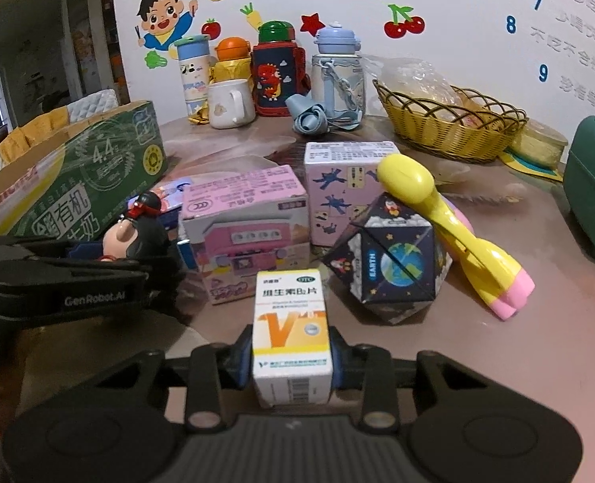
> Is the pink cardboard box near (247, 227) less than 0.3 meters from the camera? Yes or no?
Yes
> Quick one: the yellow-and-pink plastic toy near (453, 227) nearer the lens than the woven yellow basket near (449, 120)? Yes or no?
Yes
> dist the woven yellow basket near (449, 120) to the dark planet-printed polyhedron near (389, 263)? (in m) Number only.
0.283
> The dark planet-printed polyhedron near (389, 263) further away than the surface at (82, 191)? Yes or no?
No
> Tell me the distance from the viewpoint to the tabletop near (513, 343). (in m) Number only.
0.148
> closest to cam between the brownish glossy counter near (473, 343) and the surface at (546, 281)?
brownish glossy counter near (473, 343)
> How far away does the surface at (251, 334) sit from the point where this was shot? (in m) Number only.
0.118
